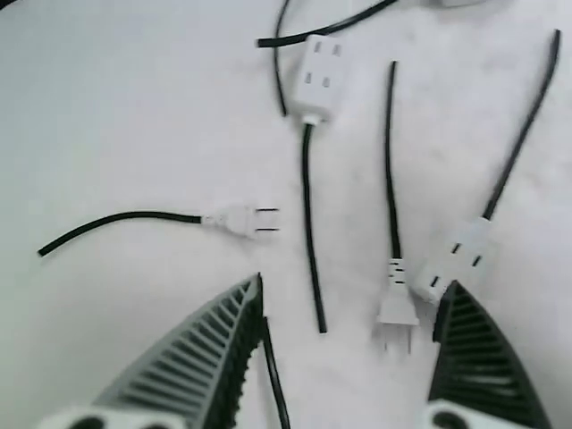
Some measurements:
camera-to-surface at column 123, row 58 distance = 32.1 cm.
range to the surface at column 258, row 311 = 11.7 cm.
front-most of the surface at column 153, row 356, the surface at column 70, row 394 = The surface at column 153, row 356.
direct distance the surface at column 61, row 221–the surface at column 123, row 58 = 13.6 cm.
